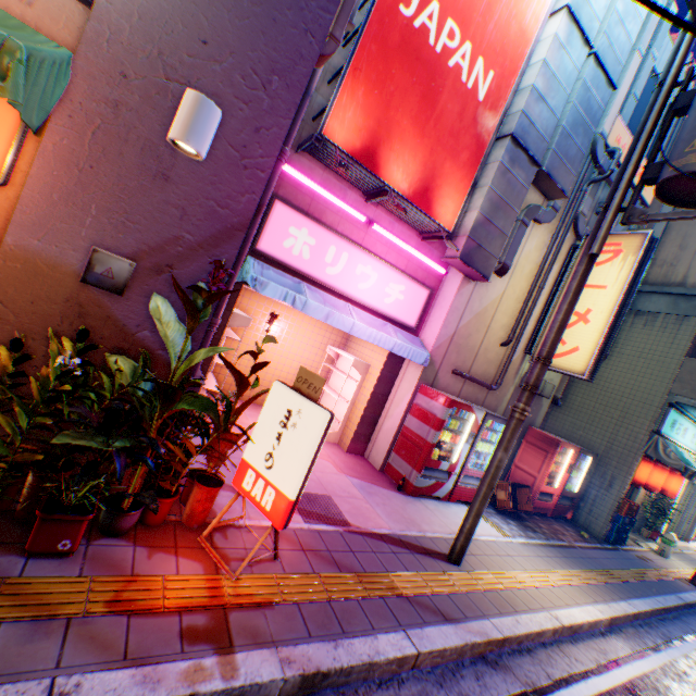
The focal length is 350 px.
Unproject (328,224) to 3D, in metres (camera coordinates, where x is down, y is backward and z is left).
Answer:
(-2.23, -6.29, 0.34)

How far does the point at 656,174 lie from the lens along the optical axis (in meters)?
4.46

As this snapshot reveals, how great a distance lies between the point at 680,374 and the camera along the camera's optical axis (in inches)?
364

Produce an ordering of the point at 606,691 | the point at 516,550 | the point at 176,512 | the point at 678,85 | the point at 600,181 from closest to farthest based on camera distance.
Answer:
the point at 176,512 → the point at 606,691 → the point at 678,85 → the point at 516,550 → the point at 600,181

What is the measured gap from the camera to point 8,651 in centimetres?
198

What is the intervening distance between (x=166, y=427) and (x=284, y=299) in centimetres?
281

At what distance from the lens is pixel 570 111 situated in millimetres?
7059

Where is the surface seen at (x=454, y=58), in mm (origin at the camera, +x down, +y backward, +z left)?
(-4857, -5832, -1777)

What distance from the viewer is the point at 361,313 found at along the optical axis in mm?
6797

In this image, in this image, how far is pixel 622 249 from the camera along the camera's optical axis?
7.66m

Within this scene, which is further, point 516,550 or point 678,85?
point 516,550

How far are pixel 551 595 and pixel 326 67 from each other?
899cm

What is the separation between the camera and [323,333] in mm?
8906

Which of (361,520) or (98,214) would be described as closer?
(98,214)

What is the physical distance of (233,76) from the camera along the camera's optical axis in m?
3.11

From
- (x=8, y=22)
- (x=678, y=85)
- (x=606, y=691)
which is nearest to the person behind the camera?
(x=8, y=22)

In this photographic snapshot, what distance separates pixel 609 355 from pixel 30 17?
13.5 m

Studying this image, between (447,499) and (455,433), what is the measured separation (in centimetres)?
143

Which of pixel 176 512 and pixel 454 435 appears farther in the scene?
pixel 454 435

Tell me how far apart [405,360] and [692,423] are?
935 cm

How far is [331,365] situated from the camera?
8844 mm

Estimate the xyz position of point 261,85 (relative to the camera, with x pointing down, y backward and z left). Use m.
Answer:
(-2.44, -3.23, 0.80)

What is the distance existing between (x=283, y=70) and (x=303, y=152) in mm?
2570
